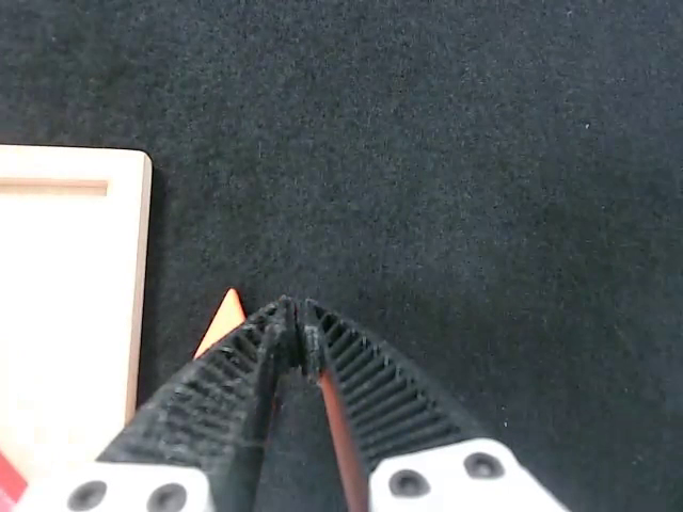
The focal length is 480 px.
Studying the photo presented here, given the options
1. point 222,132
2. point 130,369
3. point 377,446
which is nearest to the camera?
point 377,446

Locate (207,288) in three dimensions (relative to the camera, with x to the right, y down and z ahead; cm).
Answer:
(-4.0, 1.3, 15.2)

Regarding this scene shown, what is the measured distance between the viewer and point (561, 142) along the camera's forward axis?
17.4cm

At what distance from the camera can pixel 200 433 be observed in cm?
8.7

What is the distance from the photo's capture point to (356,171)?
0.17 meters

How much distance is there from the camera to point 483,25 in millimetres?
182

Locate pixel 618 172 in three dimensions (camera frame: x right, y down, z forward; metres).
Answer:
(0.101, -0.027, 0.173)

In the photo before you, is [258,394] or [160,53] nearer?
[258,394]

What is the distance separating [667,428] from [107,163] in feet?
0.64

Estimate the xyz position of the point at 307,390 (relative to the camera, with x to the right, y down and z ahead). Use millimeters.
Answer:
(-8, 43, 148)

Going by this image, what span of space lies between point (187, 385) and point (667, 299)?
0.16 m

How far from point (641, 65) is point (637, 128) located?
0.03m

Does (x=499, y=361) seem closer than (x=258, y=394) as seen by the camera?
No

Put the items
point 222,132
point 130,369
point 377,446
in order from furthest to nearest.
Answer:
1. point 222,132
2. point 130,369
3. point 377,446

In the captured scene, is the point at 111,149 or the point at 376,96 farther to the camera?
the point at 376,96

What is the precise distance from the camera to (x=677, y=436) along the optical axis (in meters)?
0.15

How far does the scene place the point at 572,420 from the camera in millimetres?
153

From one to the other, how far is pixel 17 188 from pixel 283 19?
105 mm

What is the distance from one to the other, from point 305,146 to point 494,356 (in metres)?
0.09

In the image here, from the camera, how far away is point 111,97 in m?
0.16

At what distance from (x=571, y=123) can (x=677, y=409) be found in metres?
0.10

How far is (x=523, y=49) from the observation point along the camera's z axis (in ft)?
0.59

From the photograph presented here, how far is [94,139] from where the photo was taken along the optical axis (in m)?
0.16
